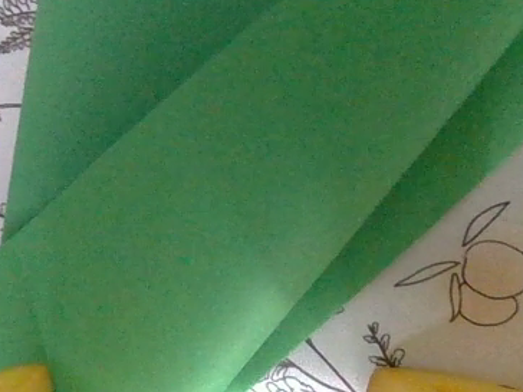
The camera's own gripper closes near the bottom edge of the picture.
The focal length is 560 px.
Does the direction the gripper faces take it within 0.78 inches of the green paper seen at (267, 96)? No
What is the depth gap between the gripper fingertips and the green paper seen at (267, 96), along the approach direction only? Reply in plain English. Along the tool axis, the green paper seen at (267, 96) sits beyond the tool tip by 0.2 inches.
